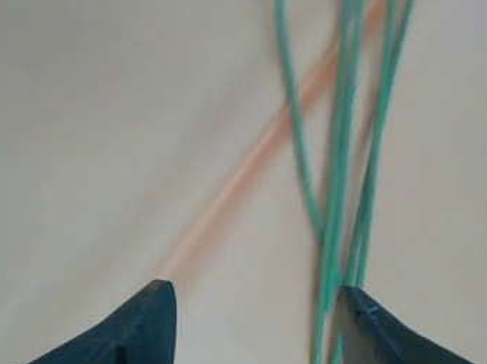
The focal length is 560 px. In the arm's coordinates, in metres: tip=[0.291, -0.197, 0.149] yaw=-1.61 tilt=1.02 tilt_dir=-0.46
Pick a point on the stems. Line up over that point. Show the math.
Stems: pixel (343, 167)
Where the gripper would land: (103, 269)
Error right in the picture ~ 0.143 m
Error up in the picture ~ 0.057 m
Picture right, in the arm's axes = (cos(yaw), sin(yaw)) = (cos(-1.61), sin(-1.61)) = (-0.039, -0.999)
Picture up, in the arm's axes = (-sin(yaw), cos(yaw)) = (0.999, -0.039)
Move = error right * picture right + error up * picture up = 0.143 * (-0.039, -0.999) + 0.057 * (0.999, -0.039) = (0.051, -0.145) m
New position = tip + move = (0.291, -0.197) + (0.051, -0.145) = (0.342, -0.342) m
Distance to move = sqrt(0.051**2 + (-0.145)**2) = 0.154 m
Lined up to begin with (within 0.02 m)? 0.154 >= 0.02, so no
